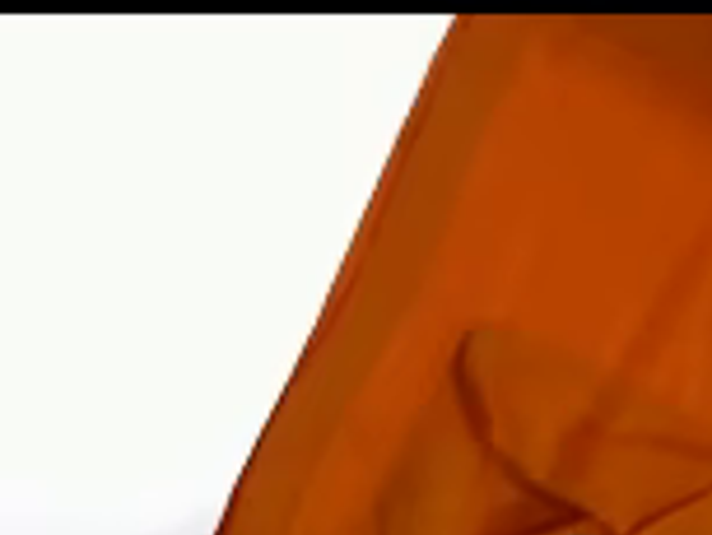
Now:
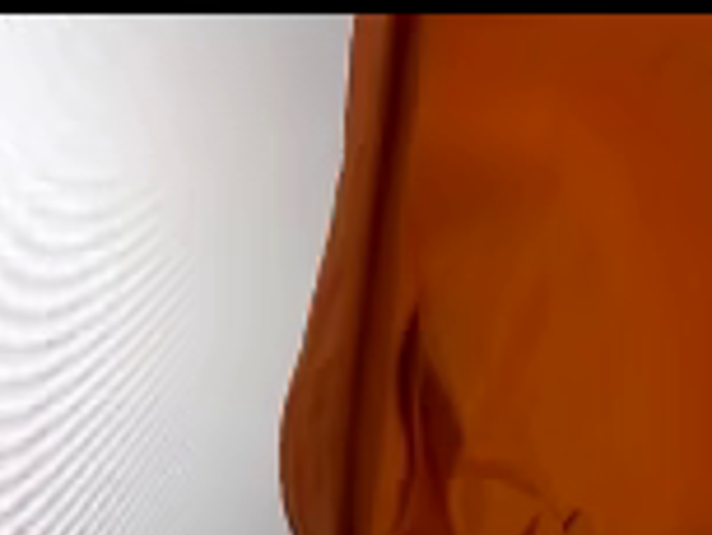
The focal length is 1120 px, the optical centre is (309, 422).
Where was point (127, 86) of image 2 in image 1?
[283, 255]
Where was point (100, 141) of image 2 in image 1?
[264, 309]
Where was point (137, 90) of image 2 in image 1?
[292, 257]
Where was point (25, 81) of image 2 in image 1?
[193, 272]
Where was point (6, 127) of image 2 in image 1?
[183, 315]
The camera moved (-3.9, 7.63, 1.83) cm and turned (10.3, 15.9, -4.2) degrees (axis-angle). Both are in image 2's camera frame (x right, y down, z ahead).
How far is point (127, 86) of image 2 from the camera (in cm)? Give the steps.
Match in image 1: (283, 255)
Lens distortion: small
Corrected for the turn = (283, 255) rotated by (-10.3, -15.9, 4.2) degrees = (-31, 443)
Shift in y = 443 - 86 = 357 px
Pixels from centre = 443 - 422 = 21 px
Depth = (focal length * move down - pixels from centre * move ahead) / shift = (1120 * 7.63 - 21 * 1.83) / 357 = (8545.6 - 38.43) / 357 = 8507.17 / 357 = 23.8 cm
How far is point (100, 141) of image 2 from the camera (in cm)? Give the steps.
Match in image 1: (264, 309)
Lens distortion: small
Corrected for the turn = (264, 309) rotated by (-10.3, -15.9, 4.2) degrees = (-58, 496)
Shift in y = 496 - 141 = 355 px
Pixels from centre = 496 - 422 = 74 px
Depth = (focal length * move down - pixels from centre * move ahead) / shift = (1120 * 7.63 - 74 * 1.83) / 355 = (8545.6 - 135.42) / 355 = 8410.18 / 355 = 23.7 cm
